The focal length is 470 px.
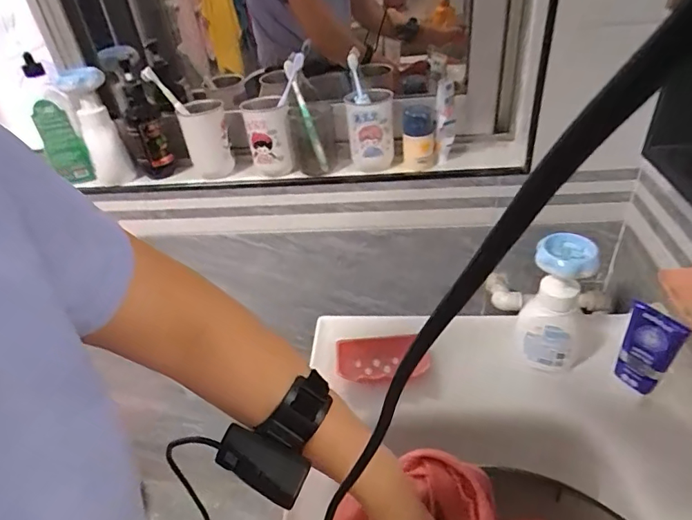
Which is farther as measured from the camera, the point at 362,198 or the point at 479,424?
the point at 362,198

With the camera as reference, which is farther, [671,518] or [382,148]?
[382,148]

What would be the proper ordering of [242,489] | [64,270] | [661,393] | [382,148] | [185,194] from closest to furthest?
[64,270] → [661,393] → [382,148] → [185,194] → [242,489]

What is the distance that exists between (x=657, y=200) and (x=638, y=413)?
1.160ft

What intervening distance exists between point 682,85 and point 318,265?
2.062ft

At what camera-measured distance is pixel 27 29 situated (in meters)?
0.755

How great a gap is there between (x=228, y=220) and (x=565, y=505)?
667 millimetres

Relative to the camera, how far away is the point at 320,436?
368 millimetres

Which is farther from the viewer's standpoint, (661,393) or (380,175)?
(380,175)

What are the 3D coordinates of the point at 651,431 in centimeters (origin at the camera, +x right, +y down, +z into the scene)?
(36.5, 20.5, 56.2)

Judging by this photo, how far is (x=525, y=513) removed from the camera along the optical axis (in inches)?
18.93

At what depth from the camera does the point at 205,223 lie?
87.2 centimetres

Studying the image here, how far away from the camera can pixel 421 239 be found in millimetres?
856

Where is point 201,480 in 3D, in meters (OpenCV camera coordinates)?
(-0.441, 0.672, 1.433)

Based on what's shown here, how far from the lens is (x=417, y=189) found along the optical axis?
803 millimetres

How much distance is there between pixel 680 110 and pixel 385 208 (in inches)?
17.33

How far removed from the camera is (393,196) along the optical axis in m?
0.807

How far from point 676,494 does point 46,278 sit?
648 mm

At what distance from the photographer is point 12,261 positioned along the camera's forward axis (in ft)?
0.764

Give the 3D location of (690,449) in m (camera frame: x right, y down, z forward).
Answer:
(0.390, 0.215, 0.532)

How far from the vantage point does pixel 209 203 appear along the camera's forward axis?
33.68 inches

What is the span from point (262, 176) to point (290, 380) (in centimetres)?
51.6

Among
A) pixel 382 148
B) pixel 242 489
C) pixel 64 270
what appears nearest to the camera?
pixel 64 270
